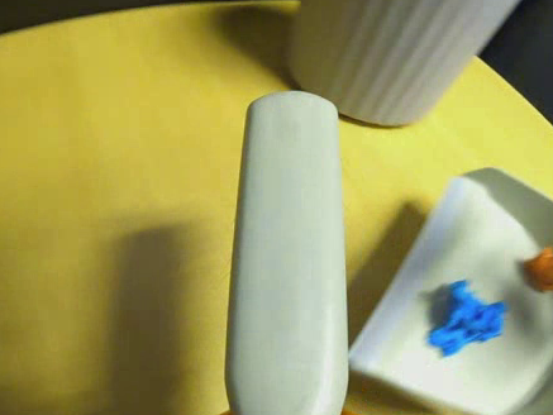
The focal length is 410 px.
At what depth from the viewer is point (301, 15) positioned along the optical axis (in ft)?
1.21

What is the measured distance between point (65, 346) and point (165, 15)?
1.507 ft

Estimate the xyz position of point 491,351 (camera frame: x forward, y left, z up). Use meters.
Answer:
(0.257, -0.163, -0.121)

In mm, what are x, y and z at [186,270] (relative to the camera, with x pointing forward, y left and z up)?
(277, 64, -50)

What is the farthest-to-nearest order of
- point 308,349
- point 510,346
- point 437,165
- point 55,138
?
1. point 437,165
2. point 55,138
3. point 510,346
4. point 308,349

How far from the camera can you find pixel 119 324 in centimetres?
24.3

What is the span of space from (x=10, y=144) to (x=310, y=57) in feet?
1.00

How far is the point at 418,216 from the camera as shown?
354 mm

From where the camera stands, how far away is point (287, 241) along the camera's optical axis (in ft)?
0.41

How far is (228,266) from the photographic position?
28.7 cm

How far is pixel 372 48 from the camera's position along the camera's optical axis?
1.104 feet

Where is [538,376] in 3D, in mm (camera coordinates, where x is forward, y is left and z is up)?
(238, -202, -144)

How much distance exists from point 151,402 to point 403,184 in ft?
1.00

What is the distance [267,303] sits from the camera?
11.4cm

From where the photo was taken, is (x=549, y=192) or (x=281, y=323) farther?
(x=549, y=192)

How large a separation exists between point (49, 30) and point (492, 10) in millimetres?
488

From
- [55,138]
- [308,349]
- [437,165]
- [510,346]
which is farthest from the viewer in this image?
[437,165]

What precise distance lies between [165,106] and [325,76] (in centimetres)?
16.1

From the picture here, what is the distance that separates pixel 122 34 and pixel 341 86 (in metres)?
0.27

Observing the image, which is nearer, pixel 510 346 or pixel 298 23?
pixel 510 346

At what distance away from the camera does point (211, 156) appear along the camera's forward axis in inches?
13.50

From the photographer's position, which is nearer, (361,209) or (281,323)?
(281,323)

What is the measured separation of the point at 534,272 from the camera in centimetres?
28.7
